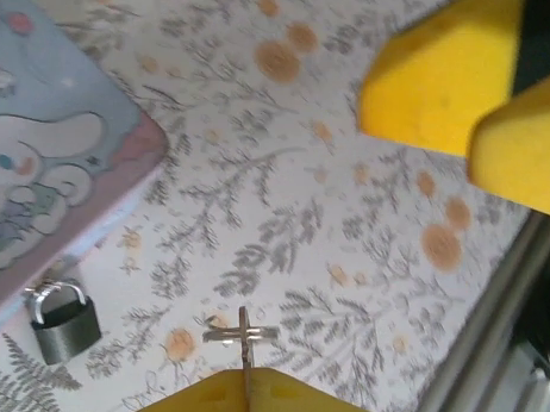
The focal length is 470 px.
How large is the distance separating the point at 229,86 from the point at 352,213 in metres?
0.135

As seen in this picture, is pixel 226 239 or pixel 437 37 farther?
pixel 226 239

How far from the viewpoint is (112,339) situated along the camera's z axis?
0.255 meters

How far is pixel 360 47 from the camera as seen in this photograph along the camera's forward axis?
0.431 meters

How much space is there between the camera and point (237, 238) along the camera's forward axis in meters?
0.311

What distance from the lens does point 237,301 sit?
296 millimetres

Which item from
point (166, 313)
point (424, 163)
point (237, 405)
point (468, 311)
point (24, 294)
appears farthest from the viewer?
point (424, 163)

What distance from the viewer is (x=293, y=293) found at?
12.42 inches

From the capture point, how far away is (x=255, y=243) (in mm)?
316

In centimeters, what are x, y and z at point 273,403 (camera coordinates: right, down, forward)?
(0.0, 3.3, 7.5)

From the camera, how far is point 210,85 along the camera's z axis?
1.130 ft

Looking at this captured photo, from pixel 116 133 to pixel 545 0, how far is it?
0.576ft

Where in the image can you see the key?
(244, 337)

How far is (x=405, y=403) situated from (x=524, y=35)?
0.847 ft

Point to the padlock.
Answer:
(64, 322)

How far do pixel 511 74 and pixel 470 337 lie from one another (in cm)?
27.4

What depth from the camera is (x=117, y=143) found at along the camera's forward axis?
0.714ft

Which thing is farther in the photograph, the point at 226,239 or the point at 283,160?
the point at 283,160

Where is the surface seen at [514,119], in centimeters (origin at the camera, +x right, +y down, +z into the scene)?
(4.7, -1.7, 9.5)
